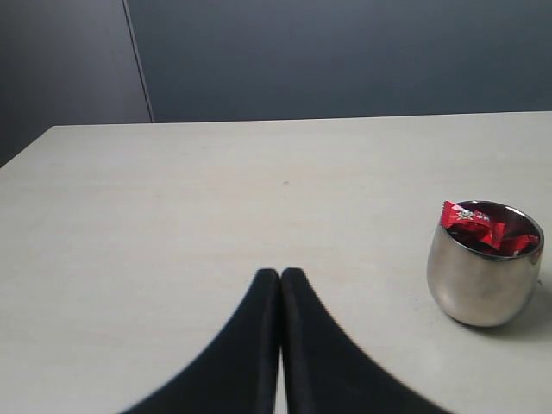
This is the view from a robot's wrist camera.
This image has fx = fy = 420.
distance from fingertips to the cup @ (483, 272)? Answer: 233 mm.
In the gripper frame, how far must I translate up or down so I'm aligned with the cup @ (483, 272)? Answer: Down 89 mm.
